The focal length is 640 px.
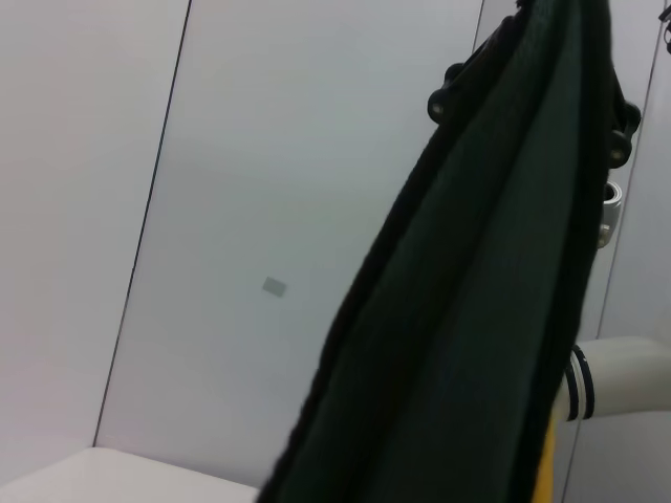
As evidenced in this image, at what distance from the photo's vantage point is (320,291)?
845 mm

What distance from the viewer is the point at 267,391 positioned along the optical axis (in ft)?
2.750

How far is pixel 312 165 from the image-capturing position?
2.810 ft

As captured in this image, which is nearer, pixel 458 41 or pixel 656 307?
pixel 458 41

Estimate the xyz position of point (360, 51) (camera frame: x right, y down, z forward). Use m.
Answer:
(0.043, -0.273, 0.864)

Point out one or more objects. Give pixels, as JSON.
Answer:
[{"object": "towel", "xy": [472, 315]}]

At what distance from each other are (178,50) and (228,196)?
0.208 m

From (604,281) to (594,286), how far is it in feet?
0.078

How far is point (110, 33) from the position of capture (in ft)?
2.350

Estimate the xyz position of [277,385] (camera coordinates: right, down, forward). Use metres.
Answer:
(-0.067, 0.172, 0.838)

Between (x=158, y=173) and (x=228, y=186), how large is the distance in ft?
0.307

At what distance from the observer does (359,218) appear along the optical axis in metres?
0.850

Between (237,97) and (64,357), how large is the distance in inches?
15.61

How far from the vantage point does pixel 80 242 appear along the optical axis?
2.389 feet

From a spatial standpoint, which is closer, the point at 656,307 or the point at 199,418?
the point at 199,418

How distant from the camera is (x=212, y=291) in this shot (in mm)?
849

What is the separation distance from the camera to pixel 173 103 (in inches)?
33.98
